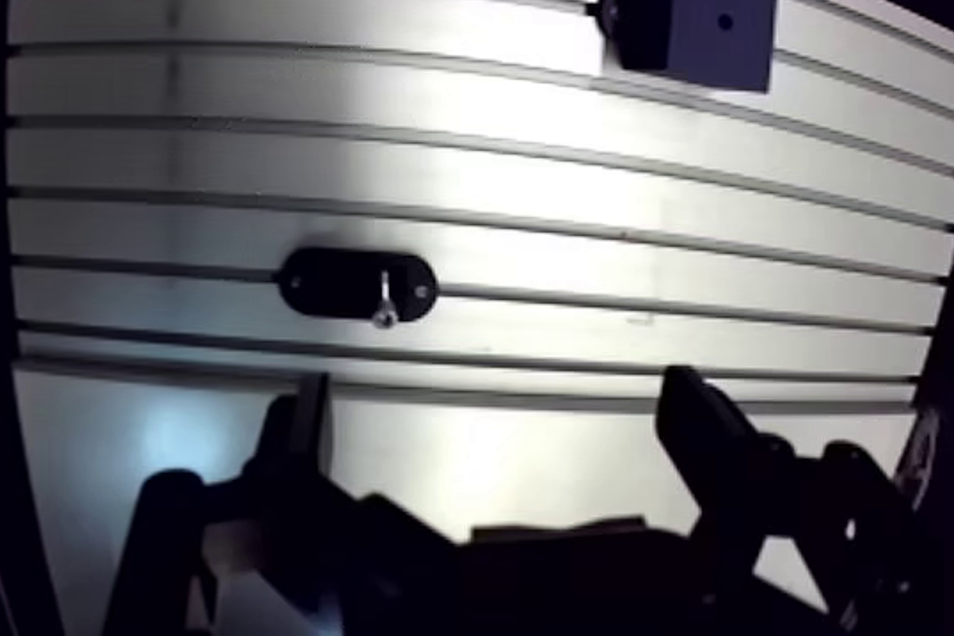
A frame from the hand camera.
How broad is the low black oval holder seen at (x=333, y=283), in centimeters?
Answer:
My estimate is 4.5 centimeters.
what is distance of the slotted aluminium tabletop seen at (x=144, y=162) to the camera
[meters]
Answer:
It's 0.425 meters away.
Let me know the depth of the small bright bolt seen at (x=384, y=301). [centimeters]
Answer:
I'd say 41.5 centimeters.
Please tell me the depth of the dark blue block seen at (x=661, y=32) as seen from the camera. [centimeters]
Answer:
Roughly 35.1 centimeters from the viewpoint.
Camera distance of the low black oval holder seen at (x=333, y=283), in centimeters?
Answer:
That's 44.4 centimeters.
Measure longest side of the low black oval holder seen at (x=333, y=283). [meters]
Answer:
It measures roughly 0.110 meters.
